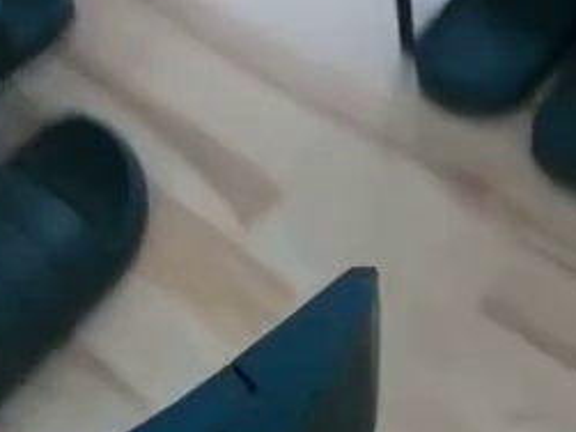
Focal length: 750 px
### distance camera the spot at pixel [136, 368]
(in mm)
397

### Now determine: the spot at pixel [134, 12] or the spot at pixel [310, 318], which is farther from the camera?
spot at pixel [134, 12]

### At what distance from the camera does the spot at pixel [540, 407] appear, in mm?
339

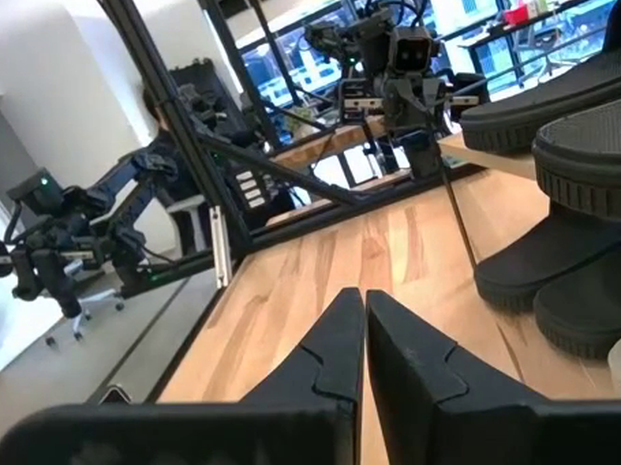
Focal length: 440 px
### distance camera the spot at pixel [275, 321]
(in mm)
553

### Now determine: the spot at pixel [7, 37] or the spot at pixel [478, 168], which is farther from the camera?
spot at pixel [7, 37]

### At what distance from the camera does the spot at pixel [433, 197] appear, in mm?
692

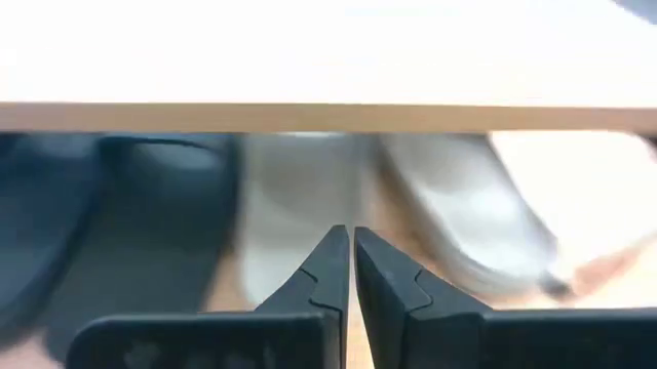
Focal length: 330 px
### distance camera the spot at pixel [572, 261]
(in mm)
236

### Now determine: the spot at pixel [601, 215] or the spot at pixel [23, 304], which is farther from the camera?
spot at pixel [601, 215]

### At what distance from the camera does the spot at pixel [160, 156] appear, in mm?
263

